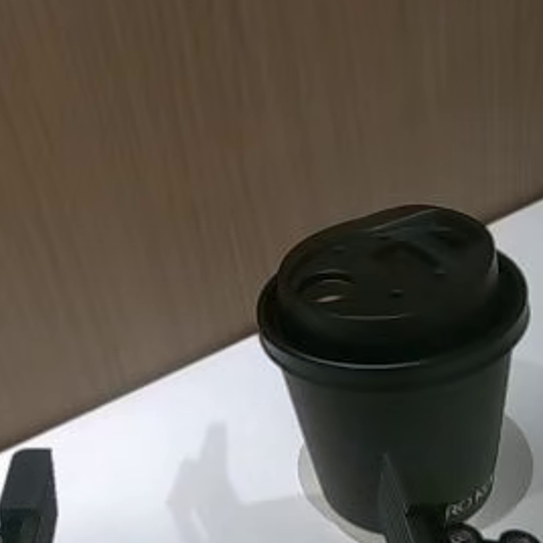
Q1. Before I do anything, I need to know how wide the cup is.
[A] 1.8 centimeters [B] 8.0 centimeters [C] 3.8 centimeters
A1. [B] 8.0 centimeters

